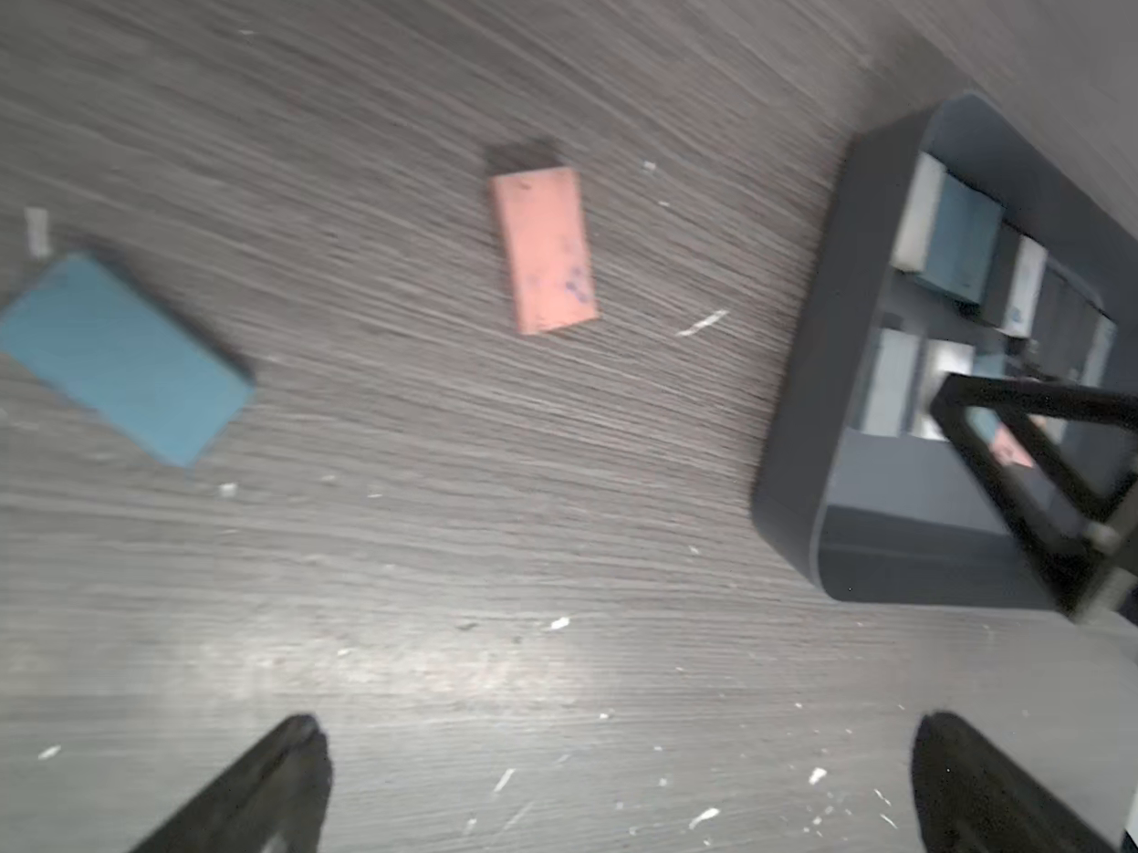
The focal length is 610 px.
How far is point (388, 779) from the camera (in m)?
0.200
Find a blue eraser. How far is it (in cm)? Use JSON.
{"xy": [120, 356], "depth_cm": 13.9}
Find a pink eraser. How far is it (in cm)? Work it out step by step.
Position in the image: (542, 251)
Opposite edges: (507, 256), (586, 244)
Span in the image = sqrt((586 - 507)^2 + (256 - 244)^2) = 80 px
Actual span ≈ 2.5 cm
Distance = focal length * actual span / span in the image = 610 * 2.5 / 80 = 19.1 cm
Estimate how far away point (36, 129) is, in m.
0.133
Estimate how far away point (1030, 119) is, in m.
0.313
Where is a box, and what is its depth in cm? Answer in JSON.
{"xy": [827, 337], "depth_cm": 23.8}
